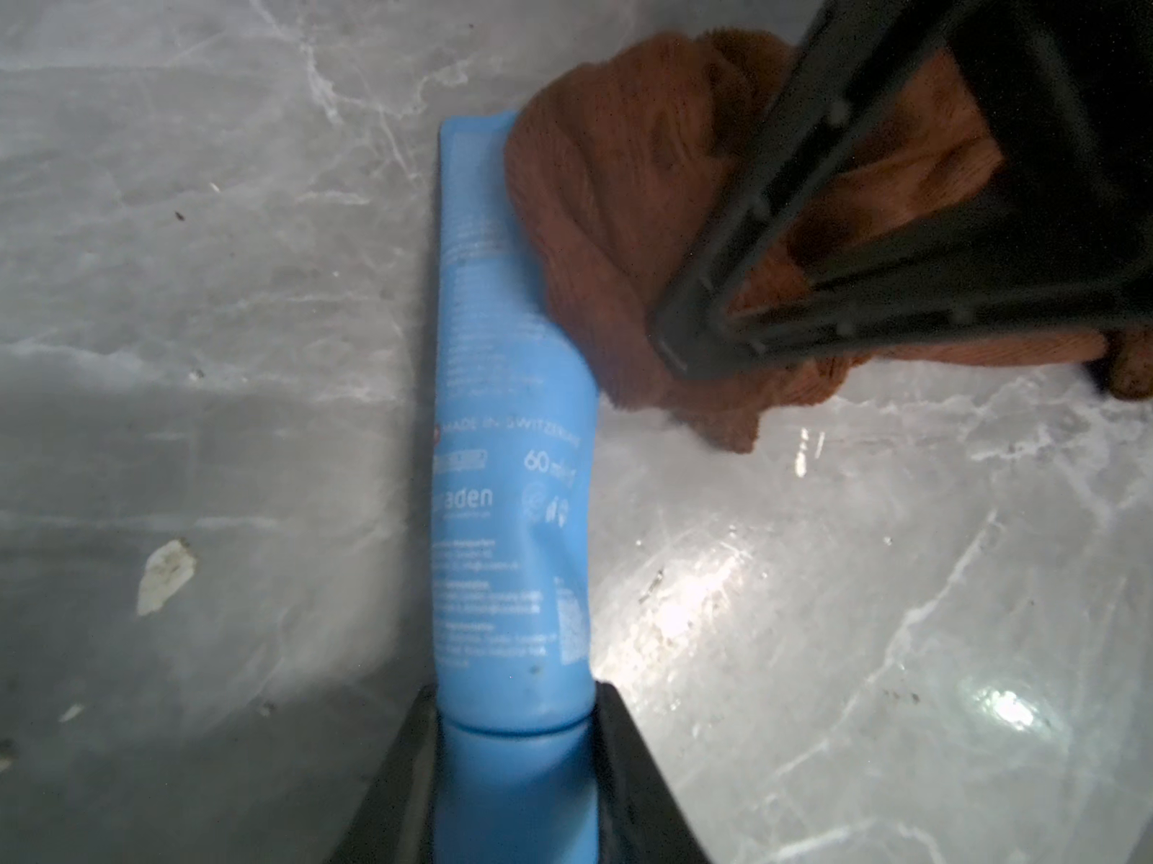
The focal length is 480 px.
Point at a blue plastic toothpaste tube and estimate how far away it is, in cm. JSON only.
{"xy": [513, 379], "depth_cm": 9.3}
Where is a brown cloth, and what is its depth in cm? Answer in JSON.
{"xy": [628, 139], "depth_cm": 8.9}
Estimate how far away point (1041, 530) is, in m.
0.136
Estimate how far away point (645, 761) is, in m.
0.074
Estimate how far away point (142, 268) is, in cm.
10.3
